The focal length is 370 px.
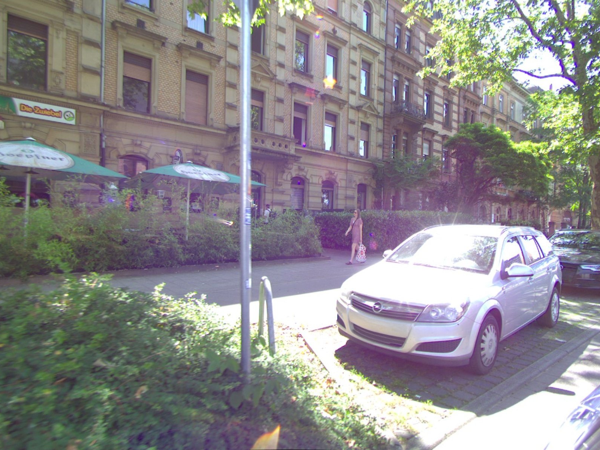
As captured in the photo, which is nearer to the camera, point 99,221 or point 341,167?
point 99,221

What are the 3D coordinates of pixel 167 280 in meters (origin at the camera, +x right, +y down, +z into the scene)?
(-2.83, 1.14, 7.89)

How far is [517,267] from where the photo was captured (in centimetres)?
436

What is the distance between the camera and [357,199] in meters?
23.1

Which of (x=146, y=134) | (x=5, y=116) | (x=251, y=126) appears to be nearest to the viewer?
(x=251, y=126)

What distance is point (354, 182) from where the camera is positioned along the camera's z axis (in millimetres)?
22800

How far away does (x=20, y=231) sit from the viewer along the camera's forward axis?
710 cm

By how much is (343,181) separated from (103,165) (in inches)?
521

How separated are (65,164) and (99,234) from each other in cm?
229

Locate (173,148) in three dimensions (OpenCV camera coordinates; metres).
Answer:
(-5.17, -3.01, 15.10)

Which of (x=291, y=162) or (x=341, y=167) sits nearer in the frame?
(x=291, y=162)

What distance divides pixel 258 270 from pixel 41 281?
15.4ft

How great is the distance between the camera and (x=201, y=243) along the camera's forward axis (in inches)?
384

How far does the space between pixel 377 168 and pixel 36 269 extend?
1963 centimetres

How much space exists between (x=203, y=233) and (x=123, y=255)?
2.07m

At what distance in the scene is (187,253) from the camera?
370 inches

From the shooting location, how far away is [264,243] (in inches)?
435

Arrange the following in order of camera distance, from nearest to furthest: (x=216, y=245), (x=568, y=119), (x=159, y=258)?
(x=159, y=258), (x=216, y=245), (x=568, y=119)

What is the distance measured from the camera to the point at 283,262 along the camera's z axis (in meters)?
11.3

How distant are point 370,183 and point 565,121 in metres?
10.4

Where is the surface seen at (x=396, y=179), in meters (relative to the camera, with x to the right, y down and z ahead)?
(5.80, -2.64, 22.38)

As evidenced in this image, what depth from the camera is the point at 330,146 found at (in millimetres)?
22436

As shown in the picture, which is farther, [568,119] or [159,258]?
[568,119]
